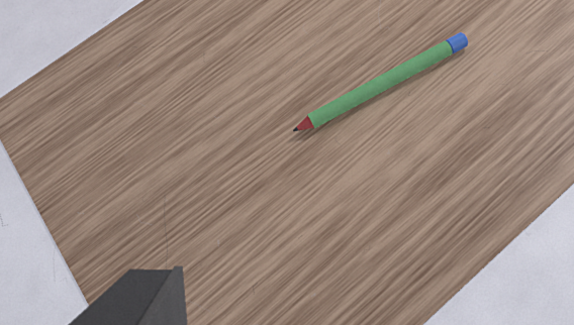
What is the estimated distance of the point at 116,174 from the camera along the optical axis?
14.20 inches

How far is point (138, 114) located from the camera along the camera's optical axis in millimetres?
384

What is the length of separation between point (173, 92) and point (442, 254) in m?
0.21

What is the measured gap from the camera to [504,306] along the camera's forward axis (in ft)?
0.82

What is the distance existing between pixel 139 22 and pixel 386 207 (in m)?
0.25

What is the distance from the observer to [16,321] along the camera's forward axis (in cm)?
32.5

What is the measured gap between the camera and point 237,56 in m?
0.39

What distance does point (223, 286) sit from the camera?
11.68 inches

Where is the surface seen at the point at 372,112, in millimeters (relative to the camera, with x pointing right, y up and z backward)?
(51, 30, -328)

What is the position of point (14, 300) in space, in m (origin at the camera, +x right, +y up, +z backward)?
(-0.154, -0.078, -0.333)

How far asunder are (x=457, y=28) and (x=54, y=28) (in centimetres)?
161.7

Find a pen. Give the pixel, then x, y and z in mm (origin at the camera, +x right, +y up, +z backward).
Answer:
[383, 82], at (57, 48, -327)

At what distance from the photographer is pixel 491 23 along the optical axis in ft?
1.11

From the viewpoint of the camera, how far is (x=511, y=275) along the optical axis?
0.26 metres
